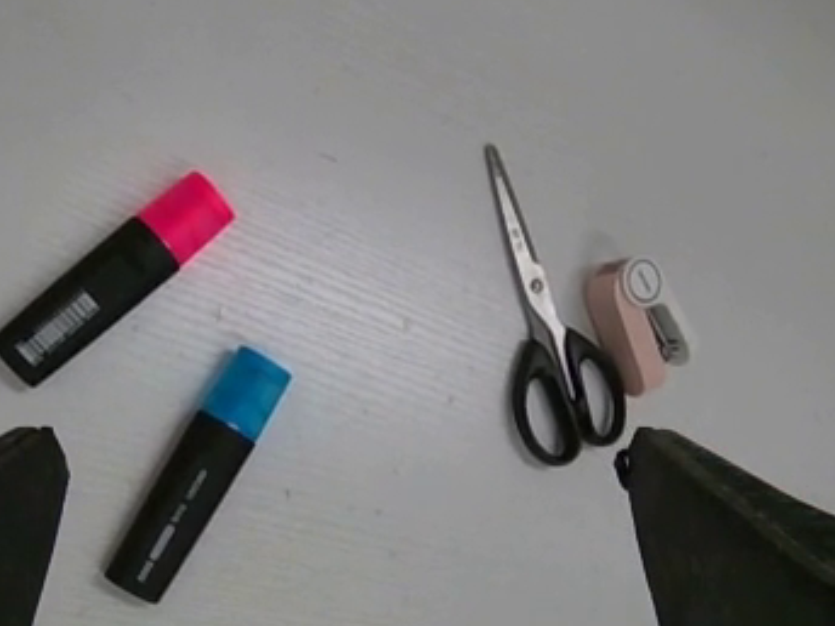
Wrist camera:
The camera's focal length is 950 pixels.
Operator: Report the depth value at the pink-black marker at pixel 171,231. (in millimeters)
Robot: ~368 millimeters.
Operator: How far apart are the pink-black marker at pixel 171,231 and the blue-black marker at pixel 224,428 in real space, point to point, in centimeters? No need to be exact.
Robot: ~8 centimeters.
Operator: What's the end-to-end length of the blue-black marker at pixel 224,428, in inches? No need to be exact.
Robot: ~4 inches.
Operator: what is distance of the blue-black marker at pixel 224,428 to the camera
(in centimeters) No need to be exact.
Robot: ~37 centimeters.
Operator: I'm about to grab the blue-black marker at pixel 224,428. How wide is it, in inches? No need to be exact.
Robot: ~1 inch.
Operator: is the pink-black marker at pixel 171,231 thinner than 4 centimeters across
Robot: Yep.
